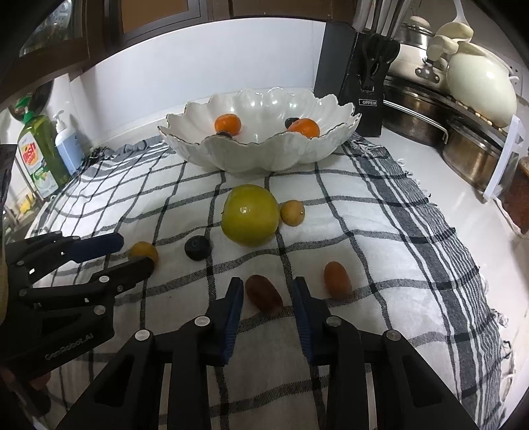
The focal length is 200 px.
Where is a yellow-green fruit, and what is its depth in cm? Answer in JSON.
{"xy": [250, 215], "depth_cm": 14.4}
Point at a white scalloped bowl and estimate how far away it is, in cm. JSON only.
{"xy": [263, 144], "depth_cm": 16.7}
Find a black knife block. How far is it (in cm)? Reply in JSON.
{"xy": [342, 64], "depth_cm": 23.8}
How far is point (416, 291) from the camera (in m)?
0.126
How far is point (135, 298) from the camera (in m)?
0.136
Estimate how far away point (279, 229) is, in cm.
17.8
